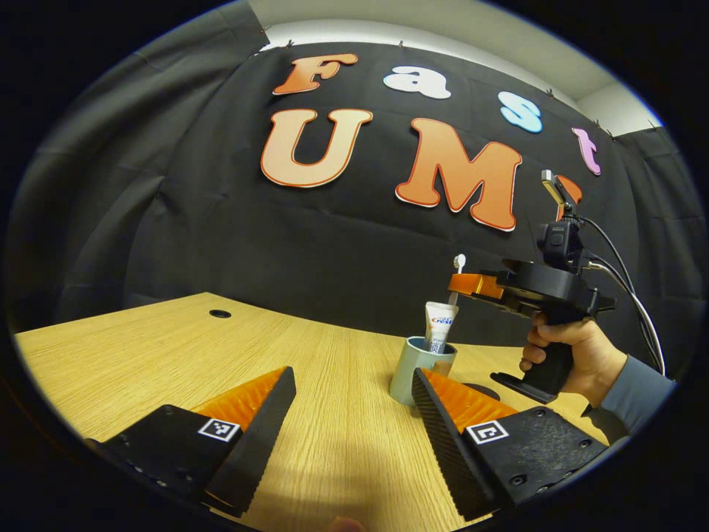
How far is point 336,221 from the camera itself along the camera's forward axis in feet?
2.055

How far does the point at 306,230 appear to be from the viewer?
2.075 ft

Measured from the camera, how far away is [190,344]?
329 millimetres

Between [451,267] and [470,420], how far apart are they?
602mm

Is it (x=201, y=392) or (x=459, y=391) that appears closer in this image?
(x=459, y=391)

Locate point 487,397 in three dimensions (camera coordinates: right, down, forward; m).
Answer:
(0.071, 0.078, 0.092)

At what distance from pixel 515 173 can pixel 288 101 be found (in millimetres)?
797

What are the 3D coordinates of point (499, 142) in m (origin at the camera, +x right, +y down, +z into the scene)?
(0.486, -0.469, 0.577)

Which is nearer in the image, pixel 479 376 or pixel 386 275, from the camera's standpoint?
pixel 479 376

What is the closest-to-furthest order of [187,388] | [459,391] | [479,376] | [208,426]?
[208,426], [459,391], [187,388], [479,376]

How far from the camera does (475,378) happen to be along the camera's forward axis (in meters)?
0.423

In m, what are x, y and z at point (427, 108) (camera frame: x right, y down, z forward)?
(0.240, -0.579, 0.578)

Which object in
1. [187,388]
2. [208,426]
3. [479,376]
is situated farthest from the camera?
[479,376]

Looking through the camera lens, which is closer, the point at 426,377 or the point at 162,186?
the point at 426,377

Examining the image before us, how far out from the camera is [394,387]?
0.325m

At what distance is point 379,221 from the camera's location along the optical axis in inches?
24.40

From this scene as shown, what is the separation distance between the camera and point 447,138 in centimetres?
58.0

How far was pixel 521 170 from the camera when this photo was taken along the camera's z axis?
1.889 feet

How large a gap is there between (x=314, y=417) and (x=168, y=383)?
0.672ft

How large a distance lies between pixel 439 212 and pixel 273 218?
463 millimetres

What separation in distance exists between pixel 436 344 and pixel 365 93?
0.825 meters

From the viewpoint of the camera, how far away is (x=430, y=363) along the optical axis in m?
0.293

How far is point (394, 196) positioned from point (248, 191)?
42.8cm
